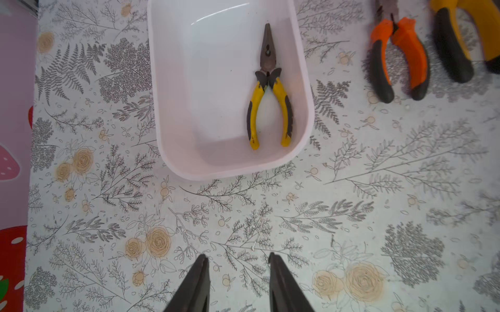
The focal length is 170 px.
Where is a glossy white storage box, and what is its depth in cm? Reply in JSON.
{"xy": [205, 35], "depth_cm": 25.6}
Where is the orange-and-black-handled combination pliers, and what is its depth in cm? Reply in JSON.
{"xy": [393, 28], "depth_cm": 20.1}
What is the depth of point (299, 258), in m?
0.21
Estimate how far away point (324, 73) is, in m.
0.22
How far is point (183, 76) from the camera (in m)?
0.25
